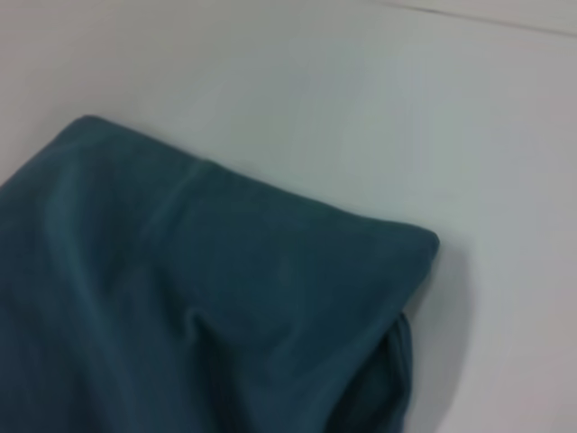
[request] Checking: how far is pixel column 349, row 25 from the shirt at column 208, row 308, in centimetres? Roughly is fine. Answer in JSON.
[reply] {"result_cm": 24}
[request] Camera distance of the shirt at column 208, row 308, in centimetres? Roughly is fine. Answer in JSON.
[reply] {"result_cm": 32}
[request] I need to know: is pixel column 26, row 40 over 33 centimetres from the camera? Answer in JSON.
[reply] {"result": true}
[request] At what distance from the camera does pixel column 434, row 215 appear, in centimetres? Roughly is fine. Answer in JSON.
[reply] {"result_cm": 32}
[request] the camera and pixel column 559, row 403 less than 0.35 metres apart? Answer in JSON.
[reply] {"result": true}
